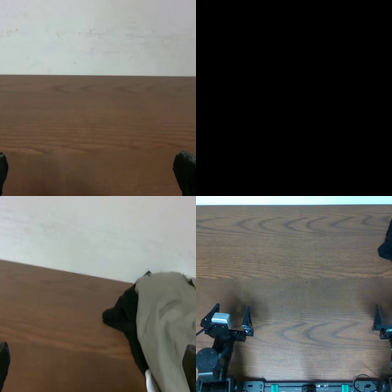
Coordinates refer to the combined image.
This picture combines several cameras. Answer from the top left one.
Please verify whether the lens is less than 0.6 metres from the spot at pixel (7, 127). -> yes
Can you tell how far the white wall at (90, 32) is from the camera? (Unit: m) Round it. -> 0.56 metres
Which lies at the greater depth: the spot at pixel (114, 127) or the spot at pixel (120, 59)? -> the spot at pixel (120, 59)
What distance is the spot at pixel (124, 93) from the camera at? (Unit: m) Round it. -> 0.53 metres
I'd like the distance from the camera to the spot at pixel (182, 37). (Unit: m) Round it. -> 0.61 metres
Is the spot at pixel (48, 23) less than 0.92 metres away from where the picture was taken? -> yes
